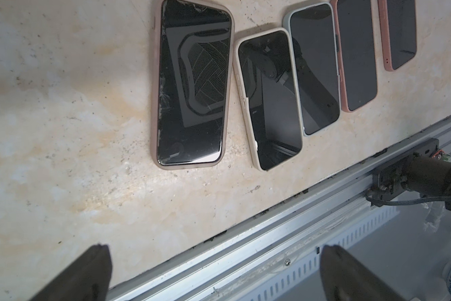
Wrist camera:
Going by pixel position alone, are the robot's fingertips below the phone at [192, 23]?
yes

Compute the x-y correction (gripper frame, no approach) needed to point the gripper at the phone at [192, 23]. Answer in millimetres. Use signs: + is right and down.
(-14, -68)

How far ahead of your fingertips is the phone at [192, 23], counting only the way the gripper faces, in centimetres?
16.9

